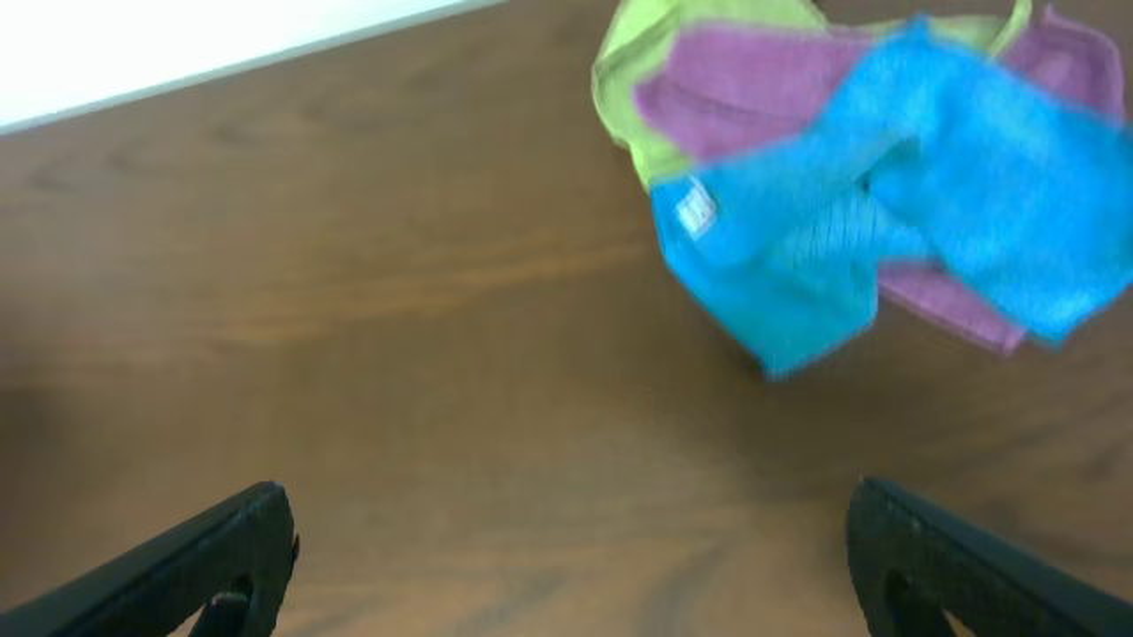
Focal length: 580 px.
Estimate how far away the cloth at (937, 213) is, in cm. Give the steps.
Physical size ≈ 24.6 cm
Opposite edges: (739, 337), (1095, 115)
Apparent size = √((1095 − 739)² + (337 − 115)²) = 420 px
Depth = focal length × physical size / apparent size = 580 × 24.6 / 420 = 34.0 cm
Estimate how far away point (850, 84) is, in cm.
36.5
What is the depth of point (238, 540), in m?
0.083
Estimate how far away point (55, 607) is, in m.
0.060
